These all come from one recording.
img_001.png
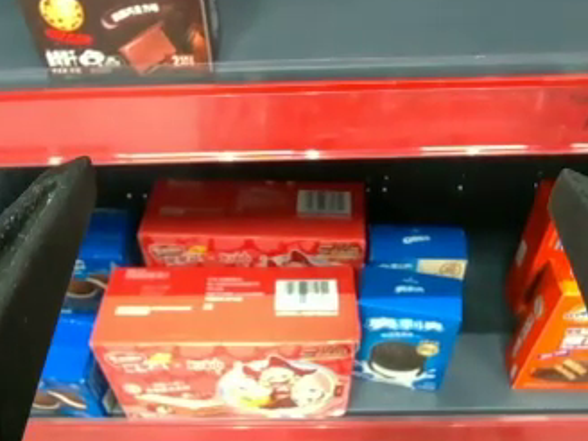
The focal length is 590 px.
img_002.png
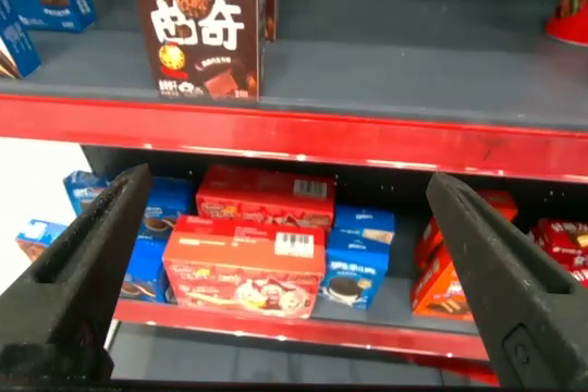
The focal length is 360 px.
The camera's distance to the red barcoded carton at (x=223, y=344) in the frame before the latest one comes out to 50.1 cm.
